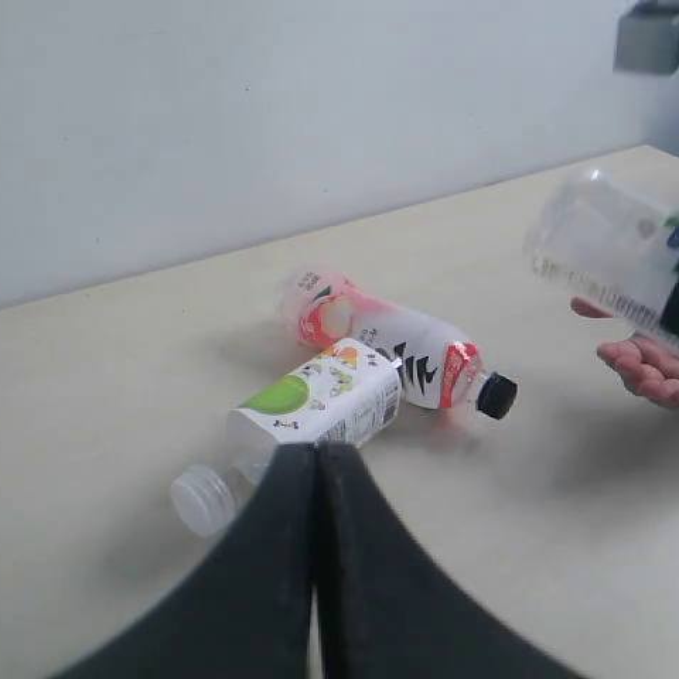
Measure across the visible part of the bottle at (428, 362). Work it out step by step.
True size ≈ 19.9 cm
Endpoints: (284, 290), (511, 404)
Size in pixels = √((511 - 284)² + (404 - 290)²) = 254 px
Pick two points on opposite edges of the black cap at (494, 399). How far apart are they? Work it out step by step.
True size ≈ 2.9 cm
Endpoints: (487, 415), (505, 378)
Size in pixels = √((505 - 487)² + (415 - 378)²) = 41 px
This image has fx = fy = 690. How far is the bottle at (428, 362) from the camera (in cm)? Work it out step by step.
Distance = focal length · true size / size in pixels = 690 · 19.9 / 254 = 54.1 cm
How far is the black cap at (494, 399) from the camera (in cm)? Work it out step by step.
Distance = focal length · true size / size in pixels = 690 · 2.9 / 41 = 48.8 cm
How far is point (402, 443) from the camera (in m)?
0.506
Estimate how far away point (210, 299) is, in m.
0.649
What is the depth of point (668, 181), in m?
0.893
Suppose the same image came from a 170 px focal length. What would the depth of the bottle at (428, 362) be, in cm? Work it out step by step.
Distance = focal length · true size / size in pixels = 170 · 19.9 / 254 = 13.3 cm
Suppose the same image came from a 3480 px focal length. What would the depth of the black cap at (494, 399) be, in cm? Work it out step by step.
Distance = focal length · true size / size in pixels = 3480 · 2.9 / 41 = 246.1 cm
